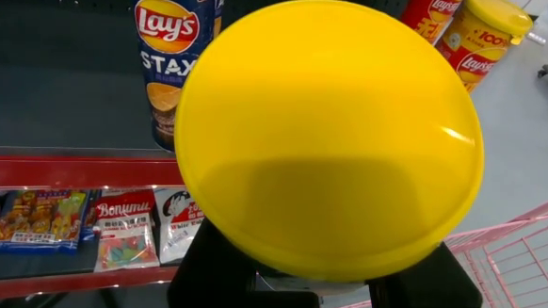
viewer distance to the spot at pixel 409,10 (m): 0.466
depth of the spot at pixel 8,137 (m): 0.355
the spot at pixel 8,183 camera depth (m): 0.341
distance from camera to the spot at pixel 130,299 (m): 0.977
